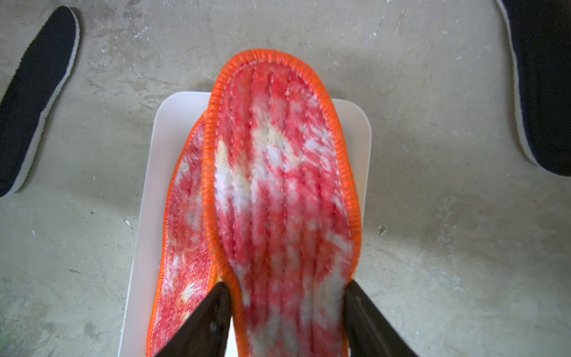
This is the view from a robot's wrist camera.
- 3D dist the red-white insole near (x=277, y=172) to the spot at (x=504, y=272): 0.213 m
- camera proximity the red-white insole near (x=277, y=172) vs the spot at (x=504, y=272): the red-white insole near (x=277, y=172)
- depth of the spot at (x=277, y=178): 0.091 m
- sensor-to-spot at (x=417, y=220) distance: 0.178 m
